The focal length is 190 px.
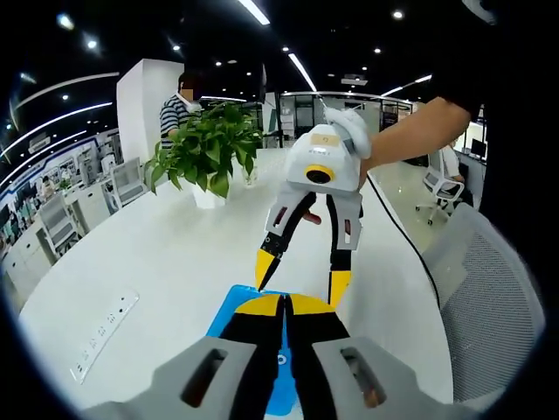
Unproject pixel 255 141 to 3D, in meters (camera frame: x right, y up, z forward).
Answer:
(-0.084, 0.210, 0.528)

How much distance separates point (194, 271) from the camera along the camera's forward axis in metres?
0.342

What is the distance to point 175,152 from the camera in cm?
45.6

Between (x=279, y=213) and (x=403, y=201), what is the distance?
8.756 ft

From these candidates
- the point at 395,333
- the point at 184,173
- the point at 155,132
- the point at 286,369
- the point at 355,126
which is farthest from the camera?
the point at 155,132

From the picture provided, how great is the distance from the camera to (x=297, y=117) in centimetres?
569.1

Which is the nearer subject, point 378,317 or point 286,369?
point 286,369

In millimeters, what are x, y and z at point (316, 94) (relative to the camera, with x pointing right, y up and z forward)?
(1110, 3873, 5192)

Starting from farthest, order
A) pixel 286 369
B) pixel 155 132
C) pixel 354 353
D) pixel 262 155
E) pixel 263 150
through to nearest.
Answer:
1. pixel 155 132
2. pixel 263 150
3. pixel 262 155
4. pixel 286 369
5. pixel 354 353

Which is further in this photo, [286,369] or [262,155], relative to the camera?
[262,155]

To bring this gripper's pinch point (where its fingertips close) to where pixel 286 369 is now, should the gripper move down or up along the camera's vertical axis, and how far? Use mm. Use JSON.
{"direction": "down", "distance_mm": 147}

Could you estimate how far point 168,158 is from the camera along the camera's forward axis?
17.71 inches

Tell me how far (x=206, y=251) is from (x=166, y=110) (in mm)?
1209

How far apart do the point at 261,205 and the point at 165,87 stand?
3296mm

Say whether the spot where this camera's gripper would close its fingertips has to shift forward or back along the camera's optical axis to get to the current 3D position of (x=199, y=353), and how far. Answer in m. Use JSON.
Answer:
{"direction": "back", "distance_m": 0.072}

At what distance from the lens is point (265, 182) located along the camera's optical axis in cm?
80.8

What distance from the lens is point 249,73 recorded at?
3.863 m

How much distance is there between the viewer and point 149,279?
30.8 cm

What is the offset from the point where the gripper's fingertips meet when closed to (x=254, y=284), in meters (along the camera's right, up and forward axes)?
(-0.056, -0.077, 0.200)

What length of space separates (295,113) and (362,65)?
2864mm

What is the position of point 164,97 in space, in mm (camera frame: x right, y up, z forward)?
(-2035, 1938, 2231)

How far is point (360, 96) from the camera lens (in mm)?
4911

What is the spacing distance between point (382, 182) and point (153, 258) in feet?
11.070

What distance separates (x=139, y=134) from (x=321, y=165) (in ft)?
10.786

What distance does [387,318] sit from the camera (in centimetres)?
22.3

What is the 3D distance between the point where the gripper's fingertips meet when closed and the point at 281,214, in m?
0.107

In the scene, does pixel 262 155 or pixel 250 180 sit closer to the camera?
pixel 250 180
